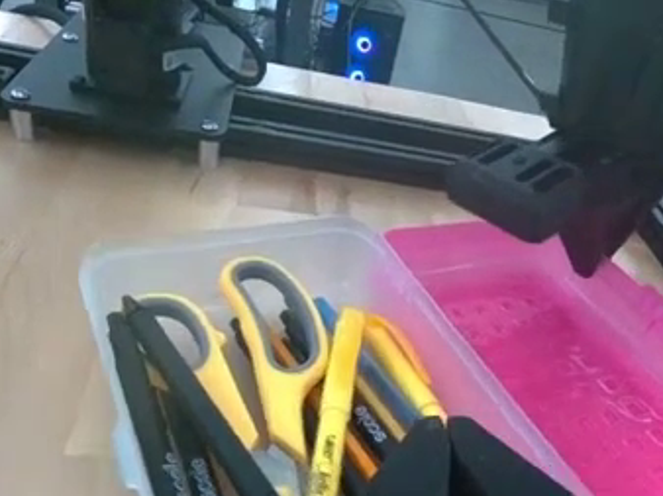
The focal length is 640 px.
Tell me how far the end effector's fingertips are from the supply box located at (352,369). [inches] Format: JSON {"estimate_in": 5.8}
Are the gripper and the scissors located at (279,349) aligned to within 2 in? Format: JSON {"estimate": false}
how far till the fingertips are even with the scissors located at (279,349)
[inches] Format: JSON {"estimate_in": 5.8}
